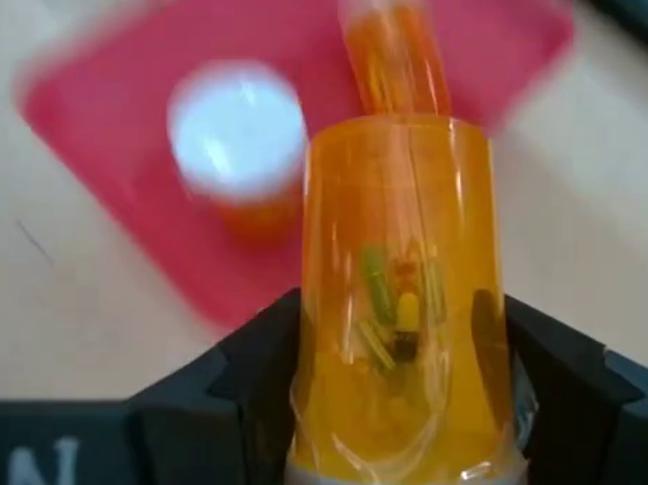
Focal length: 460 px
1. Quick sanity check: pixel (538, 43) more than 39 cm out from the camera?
nope
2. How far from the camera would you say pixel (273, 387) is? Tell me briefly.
7.8 cm from the camera.
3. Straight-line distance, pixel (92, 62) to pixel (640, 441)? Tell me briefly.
Approximately 20.0 cm.
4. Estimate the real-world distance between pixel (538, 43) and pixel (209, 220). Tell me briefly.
roughly 16.5 cm
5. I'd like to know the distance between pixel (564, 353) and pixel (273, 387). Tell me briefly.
~4.9 cm
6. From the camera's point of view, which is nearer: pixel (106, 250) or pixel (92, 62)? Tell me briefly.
Pixel (92, 62) sits closer.
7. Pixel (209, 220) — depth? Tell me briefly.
Approximately 21.5 cm.
